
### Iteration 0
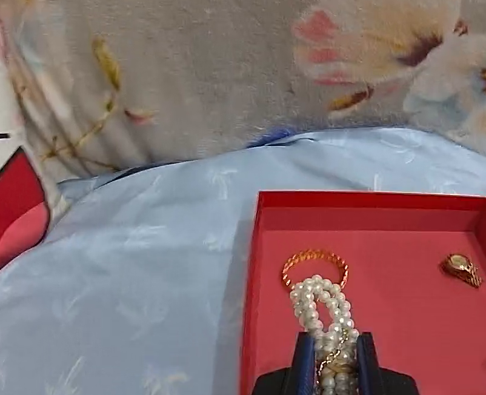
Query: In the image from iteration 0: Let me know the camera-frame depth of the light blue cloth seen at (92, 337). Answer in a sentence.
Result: Relative to the camera, the light blue cloth seen at (92, 337) sits at a depth of 11.5 in.

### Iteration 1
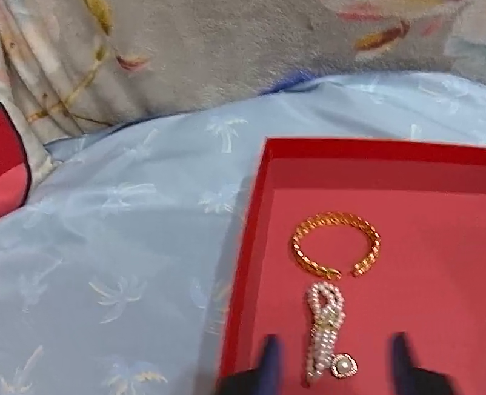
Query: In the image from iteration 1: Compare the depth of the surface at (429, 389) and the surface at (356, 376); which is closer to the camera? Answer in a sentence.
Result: From the camera's viewpoint, the closer of the surface at (429, 389) and the surface at (356, 376) is the surface at (429, 389).

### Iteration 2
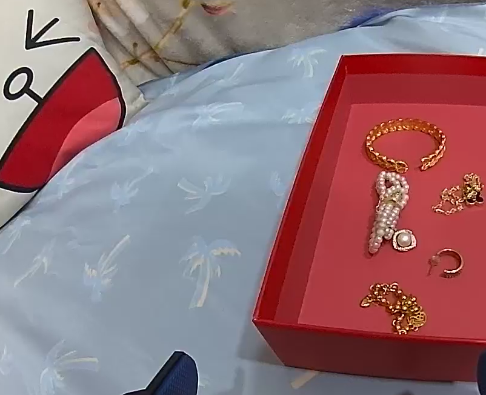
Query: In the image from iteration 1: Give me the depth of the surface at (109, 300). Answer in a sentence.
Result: The distance from the camera to the surface at (109, 300) is 9.6 in.
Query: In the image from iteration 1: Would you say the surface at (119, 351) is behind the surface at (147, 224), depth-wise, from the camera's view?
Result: no
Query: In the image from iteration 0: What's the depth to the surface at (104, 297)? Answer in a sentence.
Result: Relative to the camera, the surface at (104, 297) sits at a depth of 13.0 in.
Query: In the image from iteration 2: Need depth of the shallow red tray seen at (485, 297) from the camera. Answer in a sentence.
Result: The image puts the shallow red tray seen at (485, 297) at a depth of 6.1 in.
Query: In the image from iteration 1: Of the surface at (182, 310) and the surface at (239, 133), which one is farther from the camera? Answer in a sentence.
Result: Out of the surface at (239, 133) and the surface at (182, 310), the one further from the camera is the surface at (239, 133).
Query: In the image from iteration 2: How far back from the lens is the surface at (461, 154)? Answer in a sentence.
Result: From the lens, the surface at (461, 154) is about 9.1 in away.
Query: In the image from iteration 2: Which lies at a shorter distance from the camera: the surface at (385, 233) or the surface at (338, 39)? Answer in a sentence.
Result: Comparing the surface at (385, 233) with the surface at (338, 39), the nearer to the camera is the surface at (385, 233).
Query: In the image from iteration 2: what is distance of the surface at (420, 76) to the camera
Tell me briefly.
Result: The depth of the surface at (420, 76) is 10.7 in.
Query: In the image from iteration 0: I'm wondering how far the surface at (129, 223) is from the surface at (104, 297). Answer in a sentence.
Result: The surface at (104, 297) and the surface at (129, 223) sit about 3.3 in from each other.
